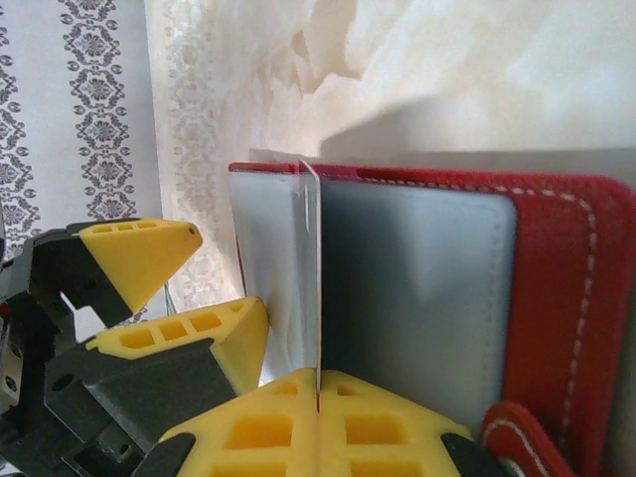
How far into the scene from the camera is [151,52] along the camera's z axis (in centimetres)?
50.0

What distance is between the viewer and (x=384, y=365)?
9.2 cm

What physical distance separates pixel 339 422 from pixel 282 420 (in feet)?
0.035

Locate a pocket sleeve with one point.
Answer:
[317,258]

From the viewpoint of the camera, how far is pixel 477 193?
6.4 cm

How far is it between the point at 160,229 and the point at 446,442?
0.670 ft

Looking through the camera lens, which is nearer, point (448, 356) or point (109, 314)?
point (448, 356)

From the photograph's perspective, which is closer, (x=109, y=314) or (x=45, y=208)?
(x=109, y=314)

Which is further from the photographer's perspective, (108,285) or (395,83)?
(108,285)

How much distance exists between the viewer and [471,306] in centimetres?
6.7

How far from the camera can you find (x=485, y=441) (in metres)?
0.065

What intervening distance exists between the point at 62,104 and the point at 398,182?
63.2 cm

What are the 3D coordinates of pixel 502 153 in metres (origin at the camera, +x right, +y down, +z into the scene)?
(0.031, -0.015, 0.065)

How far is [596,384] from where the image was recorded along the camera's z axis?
5.2 centimetres

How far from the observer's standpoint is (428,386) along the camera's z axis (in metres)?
0.080

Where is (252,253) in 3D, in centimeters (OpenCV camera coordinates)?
(-2.9, 0.5, 17.2)

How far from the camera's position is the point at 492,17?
64mm

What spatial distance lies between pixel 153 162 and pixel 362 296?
606mm
